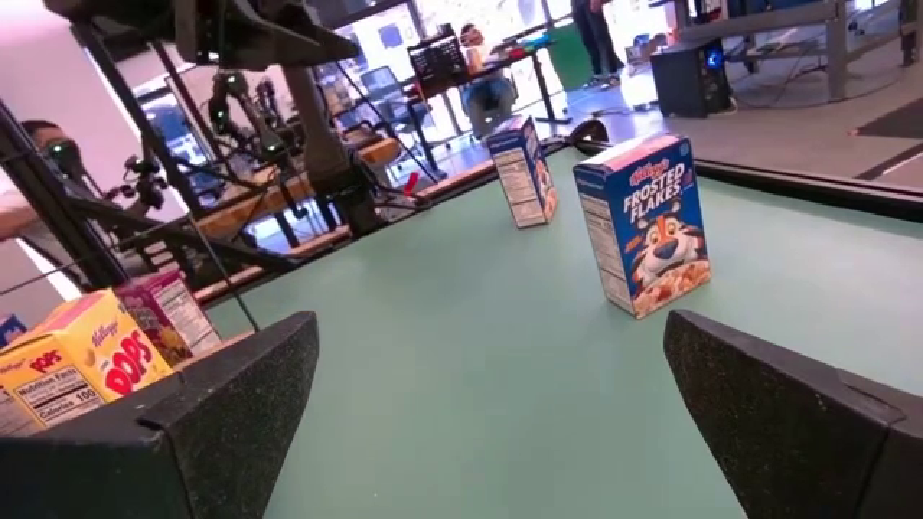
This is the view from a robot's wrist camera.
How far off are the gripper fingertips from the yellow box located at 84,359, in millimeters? 302 mm
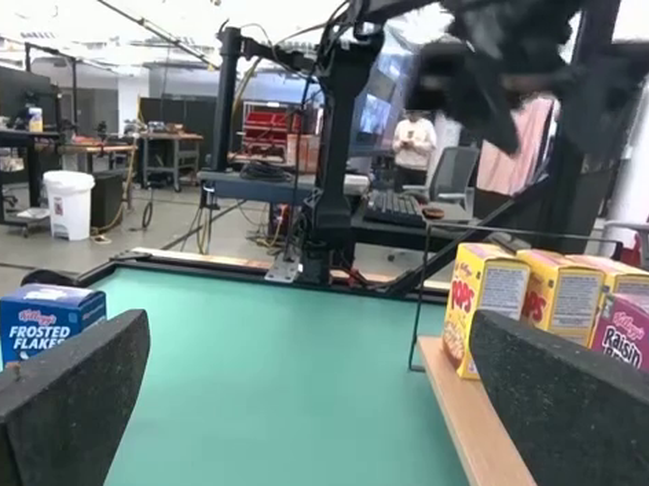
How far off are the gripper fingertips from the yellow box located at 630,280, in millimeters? 410 mm
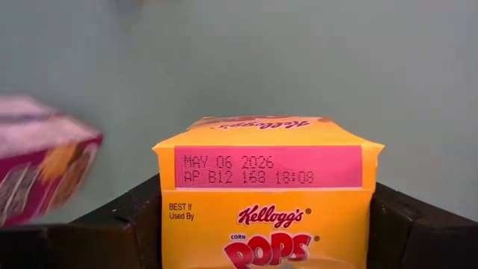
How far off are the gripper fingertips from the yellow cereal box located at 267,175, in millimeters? 35 mm
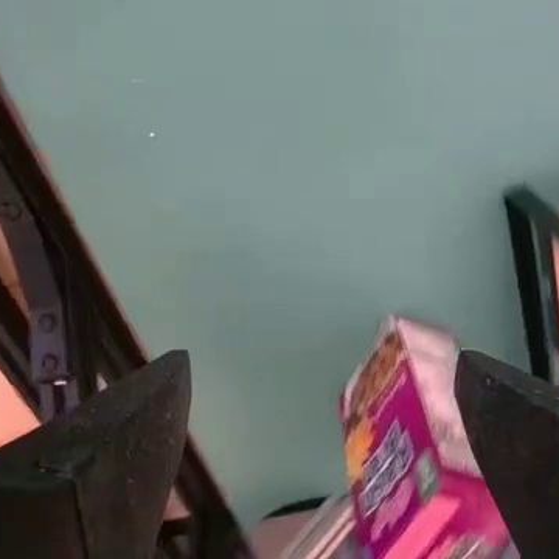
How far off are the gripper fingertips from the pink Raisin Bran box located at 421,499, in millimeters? 130 mm
